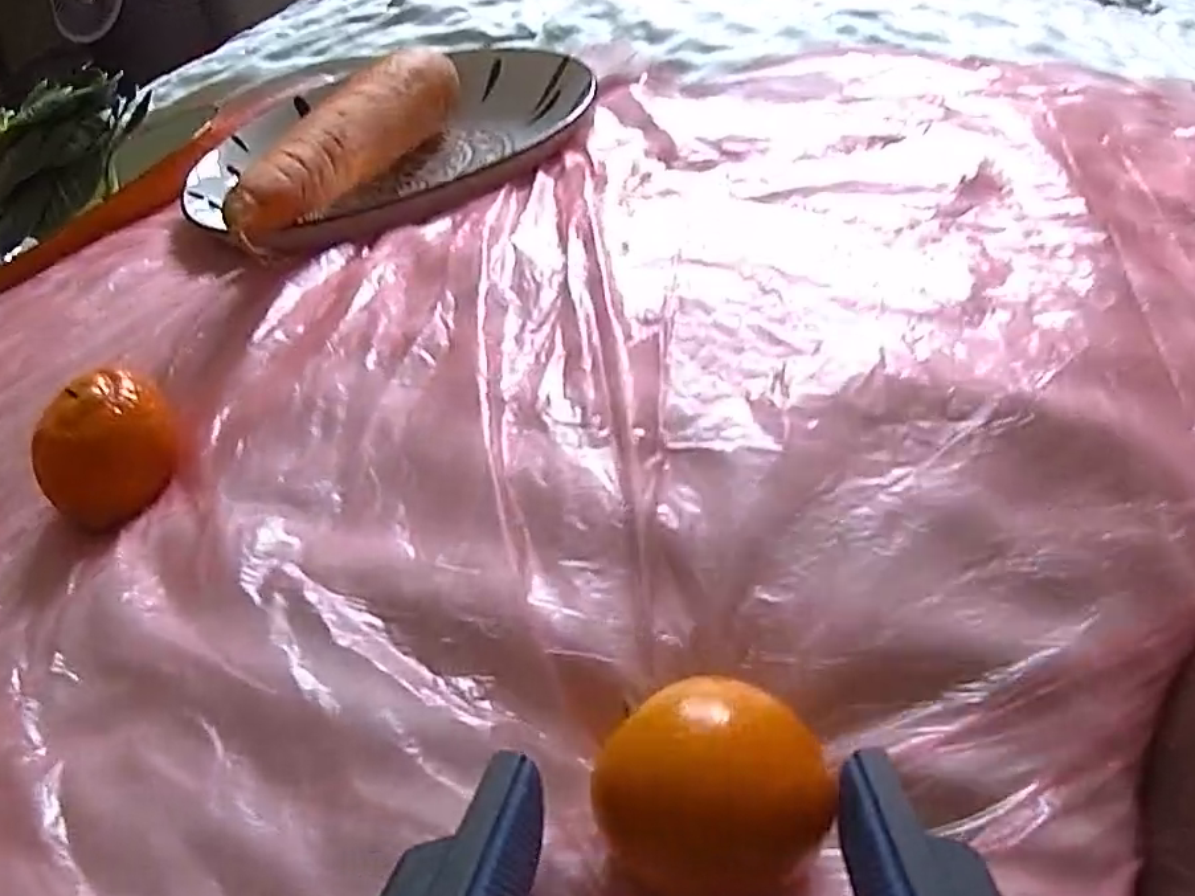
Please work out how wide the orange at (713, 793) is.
1.4 in.
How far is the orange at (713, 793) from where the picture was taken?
4.2 in.
